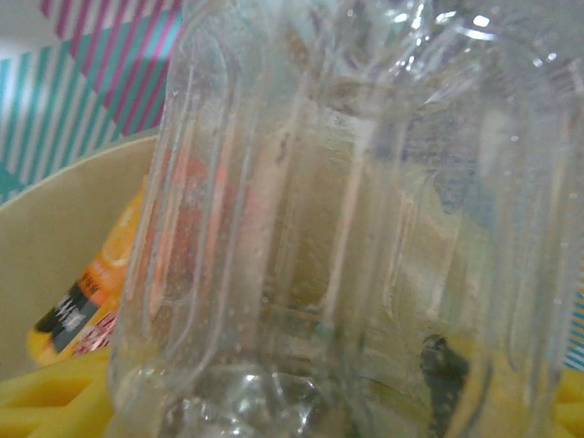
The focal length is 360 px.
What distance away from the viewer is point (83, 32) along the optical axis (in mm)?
216

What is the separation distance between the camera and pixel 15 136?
0.812ft

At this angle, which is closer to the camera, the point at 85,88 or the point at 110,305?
the point at 110,305

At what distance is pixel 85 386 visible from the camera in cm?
6.6

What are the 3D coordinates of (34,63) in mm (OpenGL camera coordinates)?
(-160, 97, -220)

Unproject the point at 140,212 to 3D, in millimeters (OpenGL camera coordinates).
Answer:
(-64, 3, -151)

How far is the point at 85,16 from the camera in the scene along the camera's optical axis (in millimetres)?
210

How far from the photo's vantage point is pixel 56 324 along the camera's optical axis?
16.6 cm

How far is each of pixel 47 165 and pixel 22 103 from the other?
5.2cm

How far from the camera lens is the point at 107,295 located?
0.166 m

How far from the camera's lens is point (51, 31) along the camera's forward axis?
0.691 feet

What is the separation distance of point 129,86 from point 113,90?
0.036ft

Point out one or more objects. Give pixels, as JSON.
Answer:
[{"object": "clear crushed bottle", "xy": [347, 228]}]

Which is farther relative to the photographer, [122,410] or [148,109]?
[148,109]

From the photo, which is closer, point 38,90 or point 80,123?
point 38,90

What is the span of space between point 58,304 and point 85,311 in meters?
0.018

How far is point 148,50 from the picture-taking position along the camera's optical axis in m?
0.235

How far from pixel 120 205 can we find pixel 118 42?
104mm
